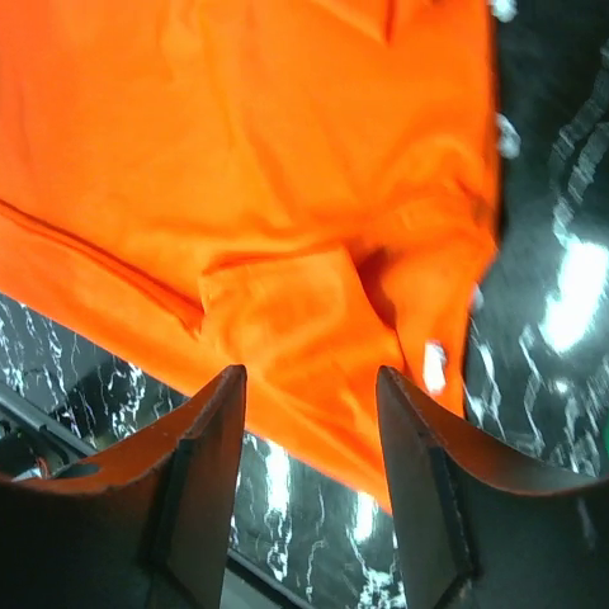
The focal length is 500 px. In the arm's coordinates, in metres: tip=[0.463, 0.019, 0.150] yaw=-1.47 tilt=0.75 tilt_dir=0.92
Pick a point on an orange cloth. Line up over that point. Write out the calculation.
Orange cloth: at (218, 183)
Going straight down, the gripper lands at: (463, 261)
Offset right in the picture ≈ -0.172 m
Offset up in the picture ≈ 0.027 m
Picture right, in the arm's axes = (cos(yaw), sin(yaw)) = (cos(-1.47), sin(-1.47)) = (0.101, -0.995)
Picture up, in the arm's axes = (-sin(yaw), cos(yaw)) = (0.995, 0.101)
Move = offset right × picture right + offset up × picture up = -0.172 × (0.101, -0.995) + 0.027 × (0.995, 0.101) = (0.009, 0.174) m
Goal = tip + move = (0.463, 0.019) + (0.009, 0.174) = (0.472, 0.193) m
Distance to move = √(0.009² + 0.174²) = 0.174 m
Lined up before moving (within 0.02 m)? 0.174 ≥ 0.02, so no
